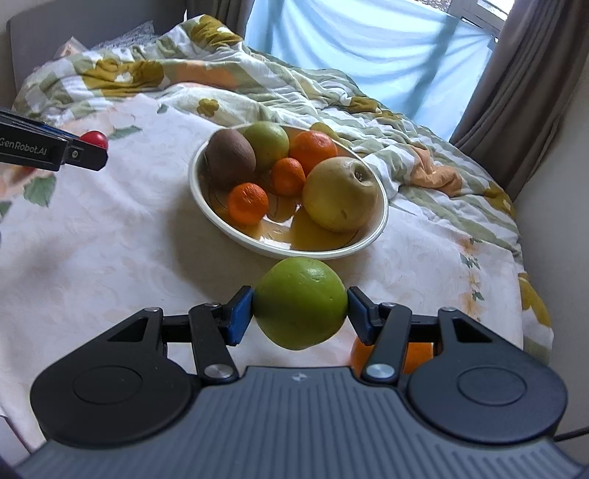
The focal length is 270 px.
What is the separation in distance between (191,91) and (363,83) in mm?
964

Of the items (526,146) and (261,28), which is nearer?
(526,146)

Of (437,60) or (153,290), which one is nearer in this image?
(153,290)

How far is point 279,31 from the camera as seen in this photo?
50.65 inches

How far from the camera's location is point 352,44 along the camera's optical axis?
46.98 inches

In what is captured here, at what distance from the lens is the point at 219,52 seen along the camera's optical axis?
83.1 centimetres

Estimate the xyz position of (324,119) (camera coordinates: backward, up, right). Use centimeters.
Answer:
(-87.6, 36.1, 9.0)

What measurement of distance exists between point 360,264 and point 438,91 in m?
1.347

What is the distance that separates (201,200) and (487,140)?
1.345 m

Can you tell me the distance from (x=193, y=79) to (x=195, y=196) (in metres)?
0.797

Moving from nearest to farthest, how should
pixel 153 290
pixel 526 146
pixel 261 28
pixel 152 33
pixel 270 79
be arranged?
pixel 153 290 → pixel 270 79 → pixel 526 146 → pixel 152 33 → pixel 261 28

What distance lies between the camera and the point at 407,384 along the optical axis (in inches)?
2.06

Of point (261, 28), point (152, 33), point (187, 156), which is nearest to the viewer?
point (187, 156)

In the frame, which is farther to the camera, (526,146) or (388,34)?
(388,34)

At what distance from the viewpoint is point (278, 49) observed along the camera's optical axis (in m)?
1.355

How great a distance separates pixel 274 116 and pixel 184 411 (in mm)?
756

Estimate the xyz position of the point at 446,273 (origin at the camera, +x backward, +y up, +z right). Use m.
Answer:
(-0.269, -0.052, 0.165)

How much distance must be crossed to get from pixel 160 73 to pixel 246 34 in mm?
793

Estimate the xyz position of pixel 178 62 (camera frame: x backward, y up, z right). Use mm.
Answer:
(-777, 577, -419)

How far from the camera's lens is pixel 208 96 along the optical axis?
0.703 m

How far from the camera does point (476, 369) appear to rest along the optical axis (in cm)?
5.0

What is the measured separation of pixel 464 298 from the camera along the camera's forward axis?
0.827ft

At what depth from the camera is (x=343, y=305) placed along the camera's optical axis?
122 millimetres
